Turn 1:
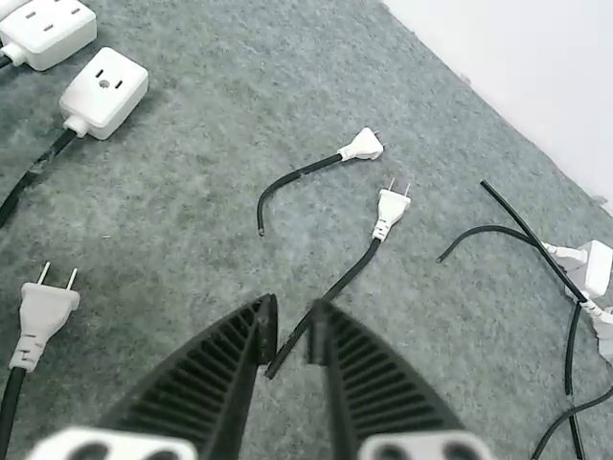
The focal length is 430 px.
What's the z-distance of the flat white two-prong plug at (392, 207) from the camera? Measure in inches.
12.5 inches from the camera.

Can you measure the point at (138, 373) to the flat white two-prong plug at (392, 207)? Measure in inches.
Looks like 7.8 inches.

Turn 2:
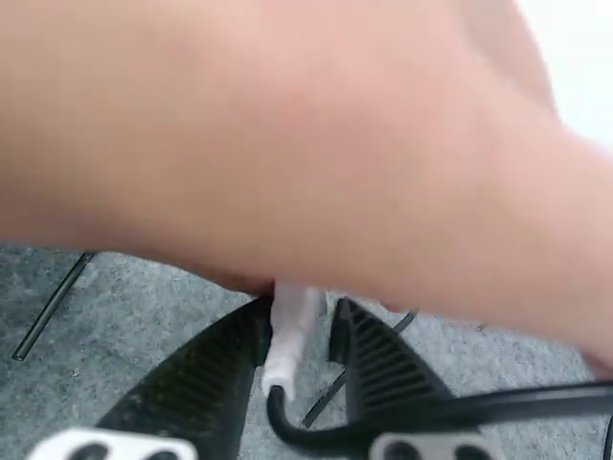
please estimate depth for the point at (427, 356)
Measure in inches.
Approximately 12.0 inches.

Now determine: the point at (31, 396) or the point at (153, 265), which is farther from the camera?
Looks like the point at (153, 265).

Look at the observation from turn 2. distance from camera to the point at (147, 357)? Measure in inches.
That's 9.2 inches.

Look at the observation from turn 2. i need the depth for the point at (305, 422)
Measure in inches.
That's 9.8 inches.

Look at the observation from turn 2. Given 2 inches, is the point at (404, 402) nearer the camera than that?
No.

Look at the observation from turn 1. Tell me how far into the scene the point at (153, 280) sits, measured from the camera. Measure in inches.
I'd estimate 9.1 inches.

